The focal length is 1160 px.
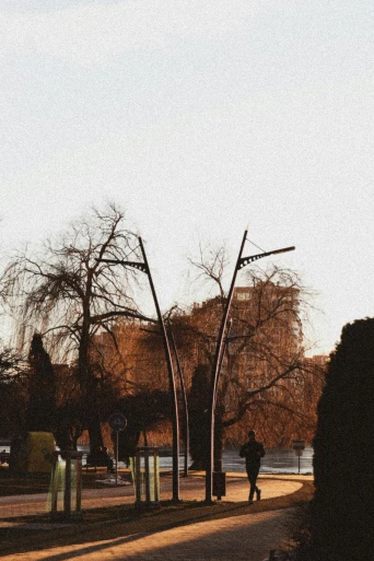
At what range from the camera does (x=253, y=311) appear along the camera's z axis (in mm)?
49075

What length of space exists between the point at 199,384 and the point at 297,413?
269 inches

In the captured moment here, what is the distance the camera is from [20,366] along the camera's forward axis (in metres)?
19.5

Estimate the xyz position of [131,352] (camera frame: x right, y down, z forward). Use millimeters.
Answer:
(-2368, 3095, 49743)

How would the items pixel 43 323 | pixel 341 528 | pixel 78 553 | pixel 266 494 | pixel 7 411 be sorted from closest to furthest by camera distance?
pixel 341 528 → pixel 78 553 → pixel 7 411 → pixel 266 494 → pixel 43 323

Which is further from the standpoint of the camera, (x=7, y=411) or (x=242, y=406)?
(x=242, y=406)

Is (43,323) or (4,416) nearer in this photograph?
(4,416)

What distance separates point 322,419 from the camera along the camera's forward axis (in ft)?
37.4

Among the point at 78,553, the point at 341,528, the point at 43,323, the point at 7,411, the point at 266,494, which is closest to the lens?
the point at 341,528

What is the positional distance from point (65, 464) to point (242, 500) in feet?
28.2

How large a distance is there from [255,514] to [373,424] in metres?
13.7

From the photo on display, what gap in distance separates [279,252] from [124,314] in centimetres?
2123

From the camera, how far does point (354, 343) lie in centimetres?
1153

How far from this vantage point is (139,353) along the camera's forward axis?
164 feet

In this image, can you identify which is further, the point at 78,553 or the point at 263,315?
the point at 263,315

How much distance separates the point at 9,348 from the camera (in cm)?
2012

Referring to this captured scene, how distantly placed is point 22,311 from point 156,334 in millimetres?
6096

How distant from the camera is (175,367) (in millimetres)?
50045

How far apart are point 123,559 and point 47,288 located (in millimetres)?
32633

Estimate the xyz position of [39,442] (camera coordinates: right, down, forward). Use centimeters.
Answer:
(-603, 663, 4739)

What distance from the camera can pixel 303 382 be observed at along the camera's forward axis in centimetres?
4745

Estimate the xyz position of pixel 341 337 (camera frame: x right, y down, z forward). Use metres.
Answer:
(1.55, 0.57, 11.62)

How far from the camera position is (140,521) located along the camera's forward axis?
2256 centimetres
